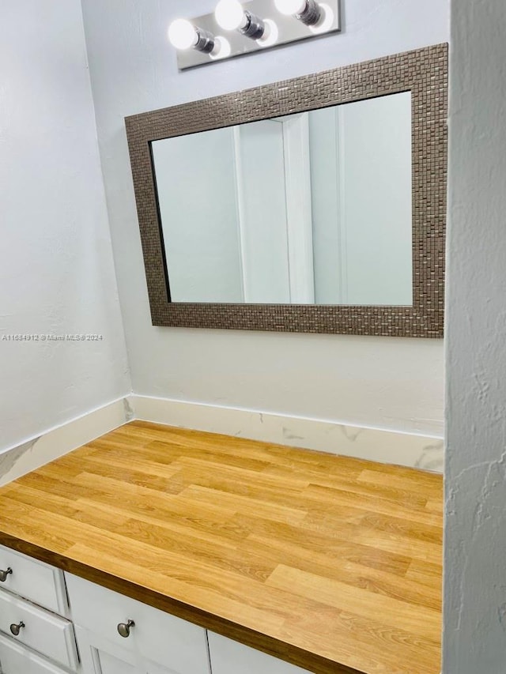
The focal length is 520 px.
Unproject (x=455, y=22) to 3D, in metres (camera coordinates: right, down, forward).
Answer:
(0.19, -0.29, 0.49)

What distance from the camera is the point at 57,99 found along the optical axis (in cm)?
156

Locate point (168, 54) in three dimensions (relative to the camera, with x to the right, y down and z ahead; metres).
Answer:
(-0.24, -0.80, 1.48)

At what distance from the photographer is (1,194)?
1420mm

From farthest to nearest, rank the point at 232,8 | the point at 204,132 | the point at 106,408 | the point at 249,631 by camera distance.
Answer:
the point at 106,408, the point at 204,132, the point at 232,8, the point at 249,631

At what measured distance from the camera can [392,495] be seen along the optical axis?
1275 mm

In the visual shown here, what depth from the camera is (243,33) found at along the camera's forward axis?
1.32m

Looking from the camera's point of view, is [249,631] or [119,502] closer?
[249,631]

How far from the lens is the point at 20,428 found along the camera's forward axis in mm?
1515

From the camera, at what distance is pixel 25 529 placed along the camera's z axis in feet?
4.08

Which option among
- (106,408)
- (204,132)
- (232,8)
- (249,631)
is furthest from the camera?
(106,408)

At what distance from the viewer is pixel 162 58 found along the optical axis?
1492 millimetres

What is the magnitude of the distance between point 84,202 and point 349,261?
862mm

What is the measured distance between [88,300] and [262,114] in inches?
31.1

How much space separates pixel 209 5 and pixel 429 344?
3.48 ft

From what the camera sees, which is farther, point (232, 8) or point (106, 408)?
point (106, 408)

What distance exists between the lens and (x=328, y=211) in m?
1.38

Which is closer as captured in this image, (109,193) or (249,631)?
(249,631)

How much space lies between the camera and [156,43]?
1.49m

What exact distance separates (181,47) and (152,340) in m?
0.87

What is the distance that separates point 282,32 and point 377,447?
1100 millimetres

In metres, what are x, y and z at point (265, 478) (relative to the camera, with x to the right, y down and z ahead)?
(0.03, 0.38, 1.40)

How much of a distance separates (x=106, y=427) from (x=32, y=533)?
57cm
